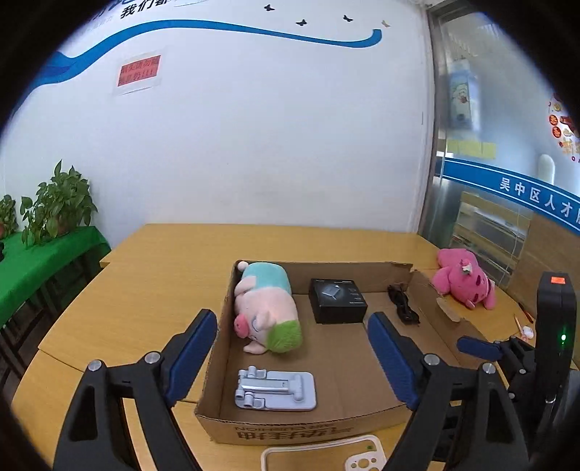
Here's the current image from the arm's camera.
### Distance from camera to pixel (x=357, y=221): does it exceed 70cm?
Yes

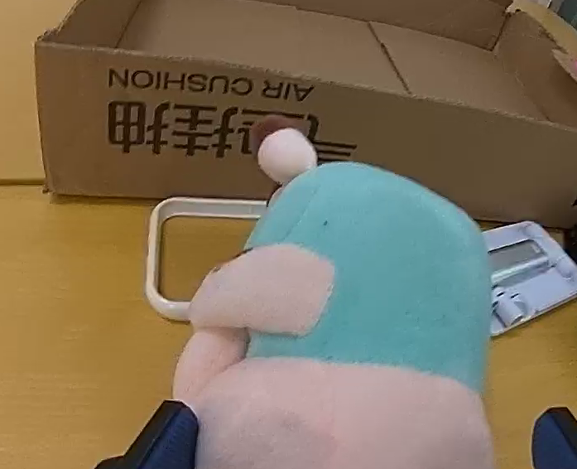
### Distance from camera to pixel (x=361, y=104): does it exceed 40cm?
No

